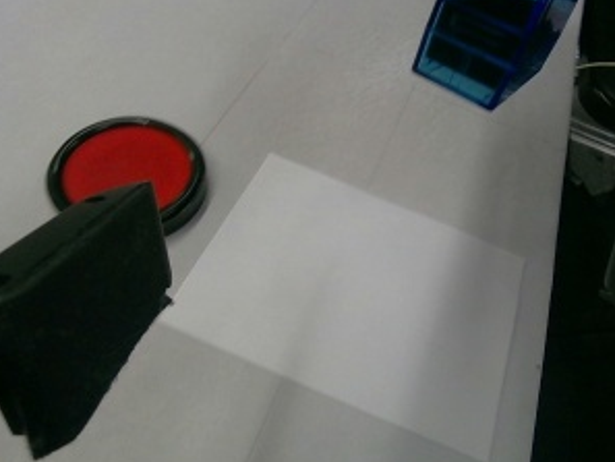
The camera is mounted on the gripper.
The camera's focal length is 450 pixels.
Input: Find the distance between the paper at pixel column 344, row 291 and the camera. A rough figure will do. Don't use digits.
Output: two hundred twelve millimetres
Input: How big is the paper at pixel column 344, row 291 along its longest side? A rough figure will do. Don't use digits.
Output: one hundred forty-nine millimetres
